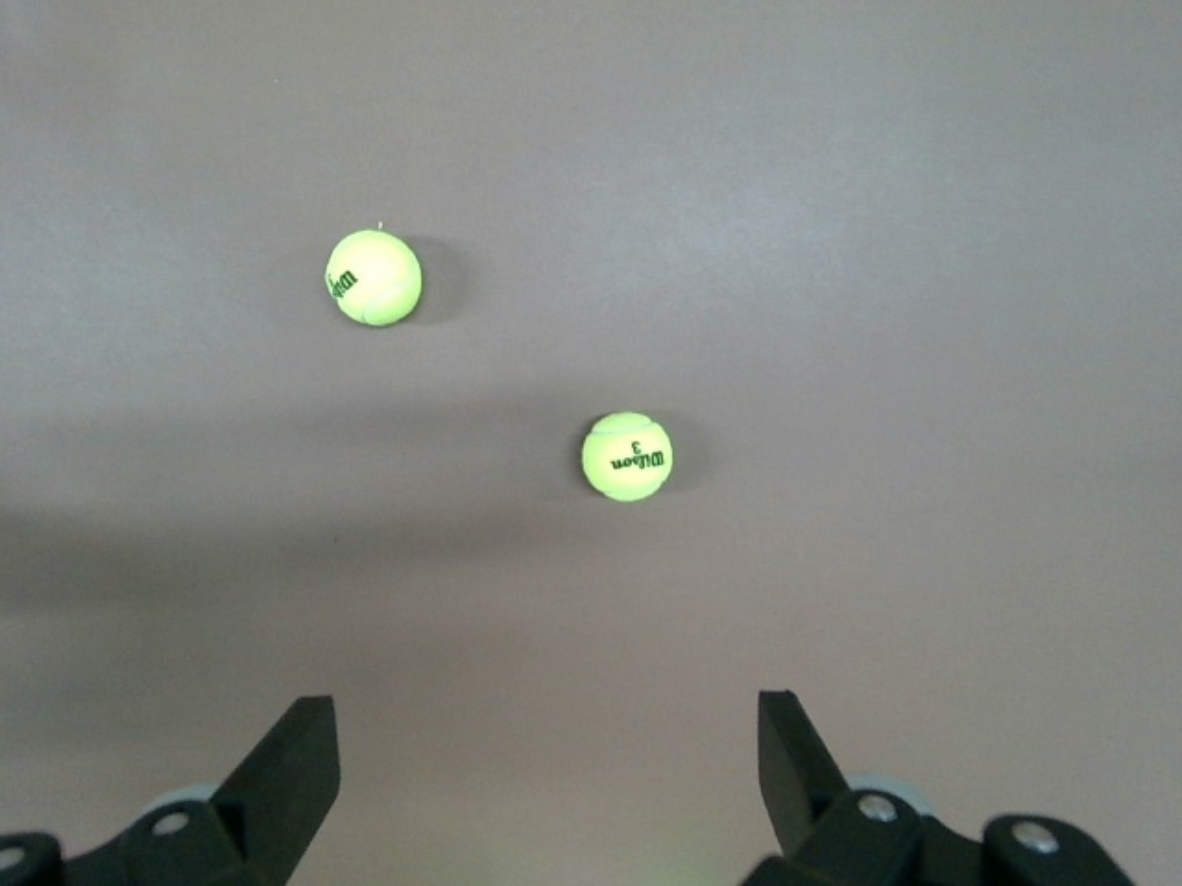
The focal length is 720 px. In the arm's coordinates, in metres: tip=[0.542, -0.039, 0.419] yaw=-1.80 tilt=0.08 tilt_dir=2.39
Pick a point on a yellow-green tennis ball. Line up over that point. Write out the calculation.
Yellow-green tennis ball: at (372, 275)
Going straight down, the gripper lands at: (595, 434)
Error right in the image ≈ -0.153 m
Error up in the image ≈ 0.117 m
Image right, in the arm's axes = (cos(yaw), sin(yaw)) = (cos(-1.80), sin(-1.80)) = (-0.227, -0.974)
Image up, in the arm's axes = (-sin(yaw), cos(yaw)) = (0.974, -0.227)
Move = error right × image right + error up × image up = -0.153 × (-0.227, -0.974) + 0.117 × (0.974, -0.227) = (0.149, 0.122) m
Target = tip + move = (0.542, -0.039) + (0.149, 0.122) = (0.691, 0.083) m
Distance to move = √(0.149² + 0.122²) = 0.193 m
Lined up before the move (within 0.02 m)? 0.193 ≥ 0.02, so no
